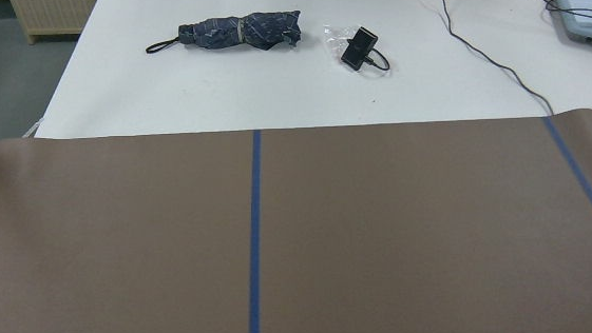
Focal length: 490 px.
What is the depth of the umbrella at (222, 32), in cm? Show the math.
Physical span ≈ 5.8 cm
Opposite edges: (221, 17), (223, 47)
Span in pixels = √((223 − 221)² + (47 − 17)²) = 30 px
Depth = focal length × physical span ÷ span in pixels = 490 × 5.8 ÷ 30 = 94.7 cm
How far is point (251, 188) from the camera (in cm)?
60.8
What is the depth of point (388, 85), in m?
0.904
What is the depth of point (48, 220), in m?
0.579
